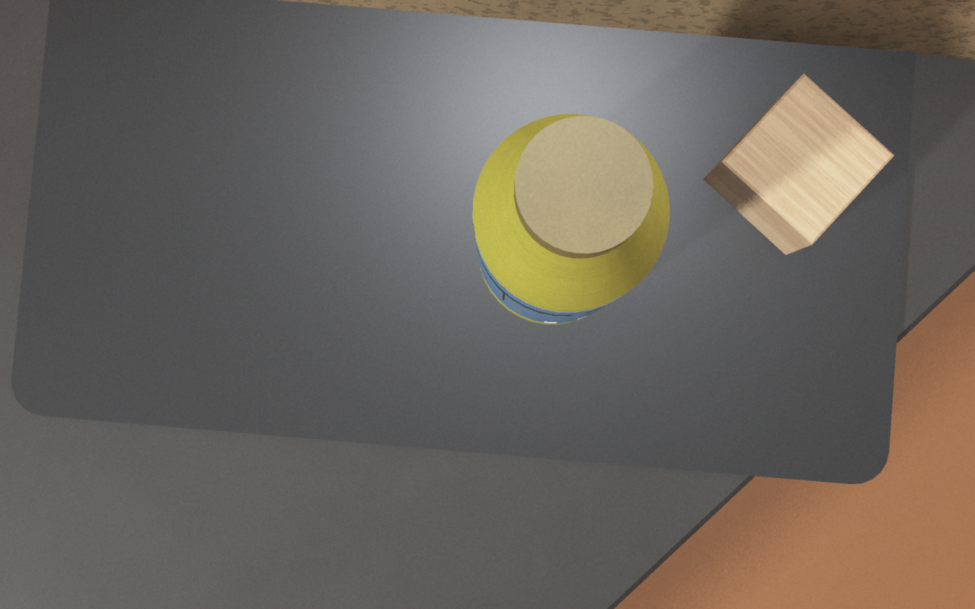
viewer distance to the surface at (x=592, y=289) = 31.3 cm.
estimated 3D distance, the surface at (x=631, y=247) to the bottle at (x=568, y=217) = 3.2 cm.
the block at (x=798, y=167) distance from lens = 39.4 cm.
the bottle at (x=568, y=217) z-depth = 27.7 cm.
